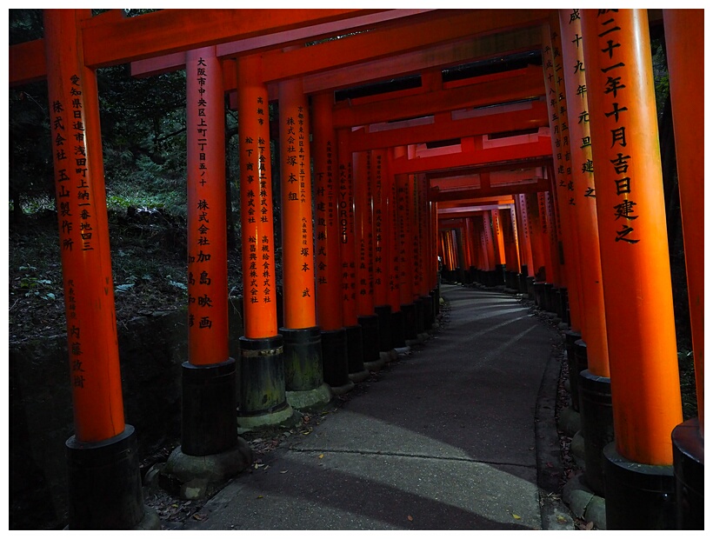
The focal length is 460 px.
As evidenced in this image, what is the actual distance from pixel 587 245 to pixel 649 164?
4.05 feet

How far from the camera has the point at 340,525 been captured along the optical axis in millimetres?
3104

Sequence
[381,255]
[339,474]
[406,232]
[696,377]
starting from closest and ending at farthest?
[696,377] → [339,474] → [381,255] → [406,232]

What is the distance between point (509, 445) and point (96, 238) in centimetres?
386

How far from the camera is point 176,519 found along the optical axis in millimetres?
3525

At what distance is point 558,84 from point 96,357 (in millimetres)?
4338

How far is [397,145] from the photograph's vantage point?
757cm

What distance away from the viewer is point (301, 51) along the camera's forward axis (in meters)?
4.91

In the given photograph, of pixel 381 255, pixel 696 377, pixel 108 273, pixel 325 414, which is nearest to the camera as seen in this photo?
pixel 696 377

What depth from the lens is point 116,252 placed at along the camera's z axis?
761cm

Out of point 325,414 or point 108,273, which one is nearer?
point 108,273

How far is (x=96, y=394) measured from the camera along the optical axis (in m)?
2.97

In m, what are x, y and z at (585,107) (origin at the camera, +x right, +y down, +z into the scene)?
(1.67, -1.18, 3.37)

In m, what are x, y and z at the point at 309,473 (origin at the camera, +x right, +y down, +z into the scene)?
(-0.40, 1.74, 3.94)

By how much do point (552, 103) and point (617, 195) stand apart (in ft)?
8.63

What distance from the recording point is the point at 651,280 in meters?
2.19

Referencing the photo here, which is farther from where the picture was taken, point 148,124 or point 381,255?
point 148,124

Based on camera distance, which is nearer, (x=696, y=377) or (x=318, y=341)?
(x=696, y=377)

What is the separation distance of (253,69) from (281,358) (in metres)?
3.22

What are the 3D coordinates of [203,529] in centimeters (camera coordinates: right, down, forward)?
(-106, 181, 322)

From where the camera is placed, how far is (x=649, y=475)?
2.12m

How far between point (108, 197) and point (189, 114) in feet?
21.1

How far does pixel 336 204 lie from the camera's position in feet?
21.9
